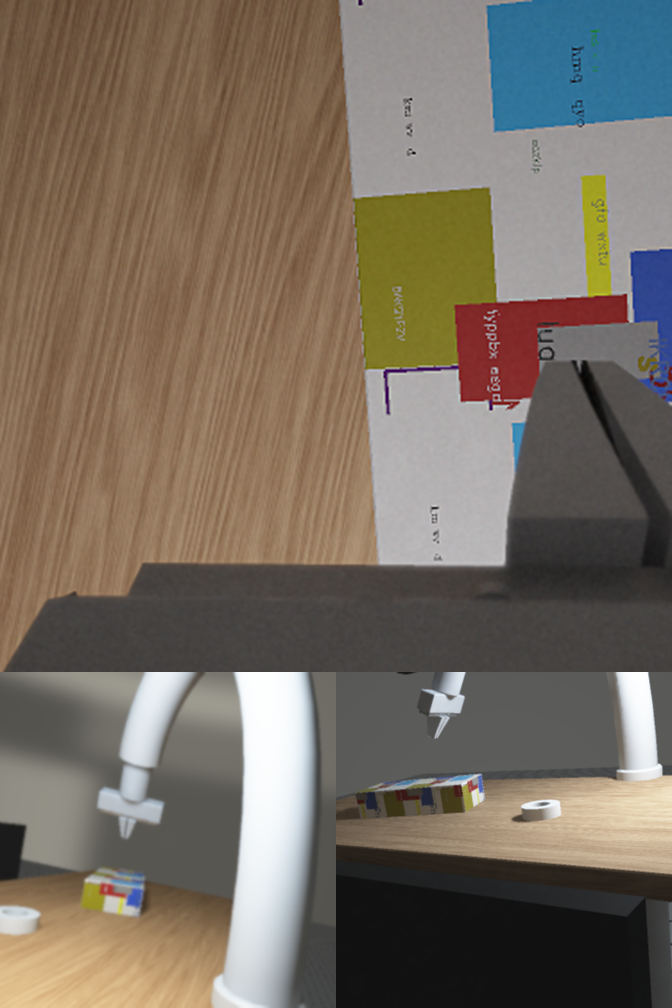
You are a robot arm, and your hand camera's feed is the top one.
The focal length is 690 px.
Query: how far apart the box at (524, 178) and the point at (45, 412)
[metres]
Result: approx. 0.207 metres
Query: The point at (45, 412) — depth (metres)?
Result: approx. 0.289 metres
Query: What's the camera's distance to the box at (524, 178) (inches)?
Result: approx. 7.5 inches
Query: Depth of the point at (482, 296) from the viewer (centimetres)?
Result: approx. 19.5 centimetres
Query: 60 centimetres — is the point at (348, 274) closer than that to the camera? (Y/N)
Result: Y
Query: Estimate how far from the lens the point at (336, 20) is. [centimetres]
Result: approx. 25.2 centimetres
